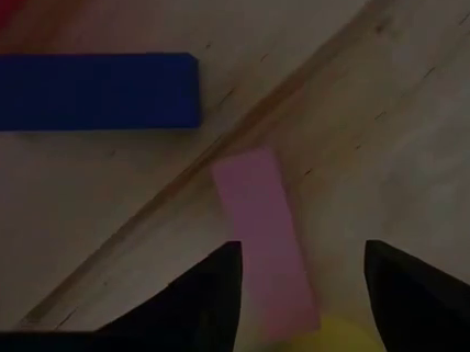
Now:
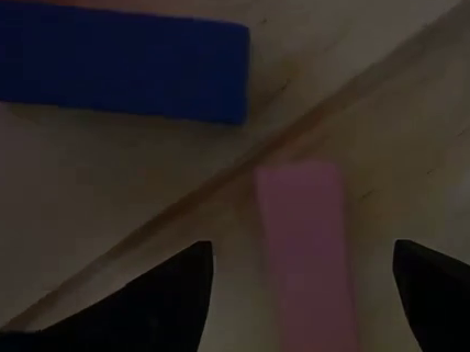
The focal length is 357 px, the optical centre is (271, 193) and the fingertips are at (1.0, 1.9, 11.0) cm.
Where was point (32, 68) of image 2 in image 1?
[35, 105]
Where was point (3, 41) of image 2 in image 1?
[11, 87]
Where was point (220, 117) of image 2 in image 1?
[180, 125]
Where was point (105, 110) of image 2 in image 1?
[93, 129]
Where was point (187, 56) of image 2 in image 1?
[149, 82]
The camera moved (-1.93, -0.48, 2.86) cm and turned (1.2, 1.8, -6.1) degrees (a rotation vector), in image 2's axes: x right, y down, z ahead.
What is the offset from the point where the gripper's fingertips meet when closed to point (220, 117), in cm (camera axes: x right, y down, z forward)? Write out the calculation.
In image 1: (180, 125)
Lens distortion: small
Corrected for the turn = (180, 125) rotated by (-1.2, -1.8, 6.1) degrees = (176, 122)
Parallax in x = 176 - 220 = -44 px
Pixels from centre = 176 - 271 = -95 px
Depth = (focal length * move right - pixels from centre * move ahead) / parallax = (357 * (-1.93) - (-95) * 2.86) / (-44) = (-689.01 - (-271.7)) / (-44) = -417.31 / (-44) = 9.5 cm
Right of the camera = (x - centre x) * depth / focal length = (220 - 271) * 9.5 / 357 = -1.4 cm
Down from the camera = (y - centre y) * depth / focal length = (117 - 193) * 9.5 / 357 = -2.0 cm
From the fingertips = (right, down, depth) - fingertips = (-1.4, -2.0, 9.5) - (1.0, 1.9, 11.0) = (-2.4, -3.9, -1.5) cm
Between the fingers? no
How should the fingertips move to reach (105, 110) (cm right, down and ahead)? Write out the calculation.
In image 1: (93, 129)
Lens distortion: small
Corrected for the turn = (93, 129) rotated by (-1.2, -1.8, 6.1) degrees = (87, 116)
Parallax in x = 87 - 105 = -18 px
Pixels from centre = 87 - 271 = -184 px
Depth = (focal length * move right - pixels from centre * move ahead) / parallax = (357 * (-1.93) - (-184) * 2.86) / (-18) = (-689.01 - (-526.24)) / (-18) = -162.77 / (-18) = 9.0 cm
Right of the camera = (x - centre x) * depth / focal length = (105 - 271) * 9.0 / 357 = -4.2 cm
Down from the camera = (y - centre y) * depth / focal length = (110 - 193) * 9.0 / 357 = -2.1 cm
From the fingertips = (right, down, depth) - fingertips = (-4.2, -2.1, 9.0) - (1.0, 1.9, 11.0) = (-5.2, -4.0, -2.0) cm
Between the fingers? no
